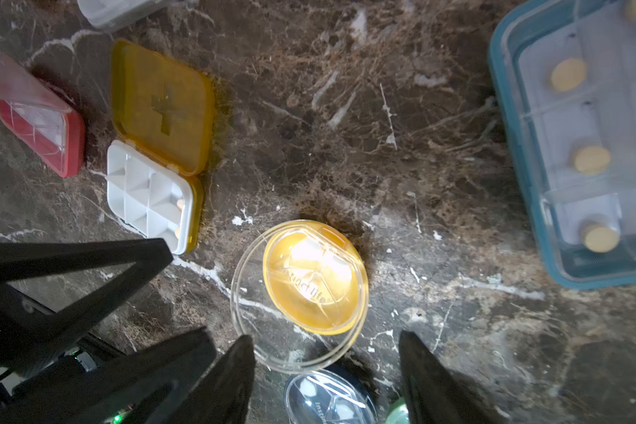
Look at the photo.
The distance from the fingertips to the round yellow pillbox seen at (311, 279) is 7.4 cm.
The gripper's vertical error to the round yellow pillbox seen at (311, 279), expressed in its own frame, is 2.8 cm down.
